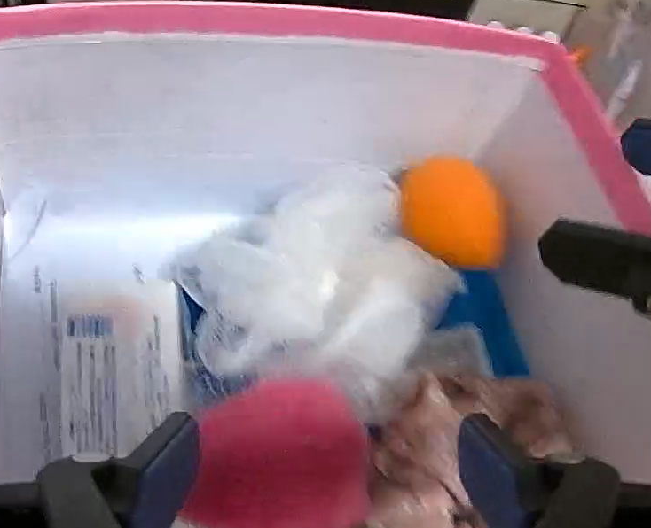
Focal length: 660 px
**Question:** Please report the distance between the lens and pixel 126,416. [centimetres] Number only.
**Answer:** 20.1

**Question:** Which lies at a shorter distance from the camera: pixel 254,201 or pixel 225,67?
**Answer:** pixel 225,67

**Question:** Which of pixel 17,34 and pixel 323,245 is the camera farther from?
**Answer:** pixel 323,245

